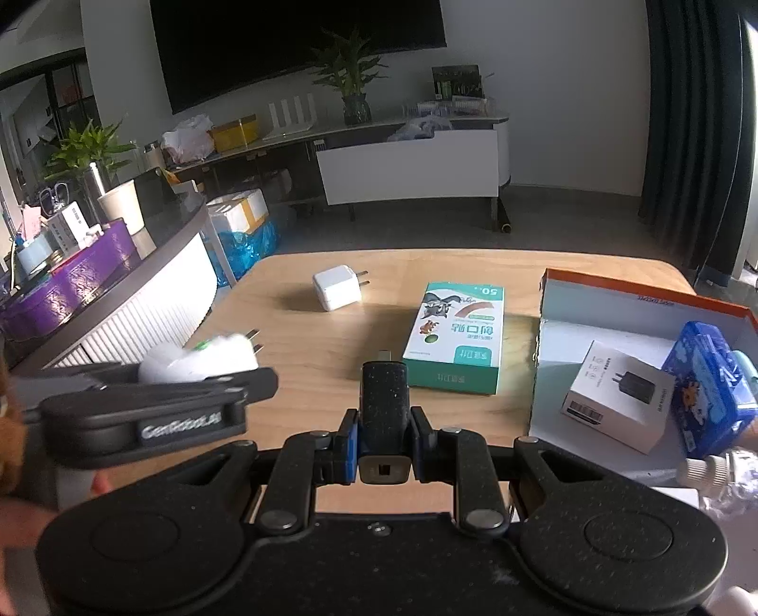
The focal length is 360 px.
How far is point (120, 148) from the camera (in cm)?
57.7
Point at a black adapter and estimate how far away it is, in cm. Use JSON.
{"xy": [633, 384], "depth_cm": 18.9}
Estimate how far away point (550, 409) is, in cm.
21.8
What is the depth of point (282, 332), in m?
0.336
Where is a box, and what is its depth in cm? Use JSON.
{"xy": [454, 347], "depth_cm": 24.1}
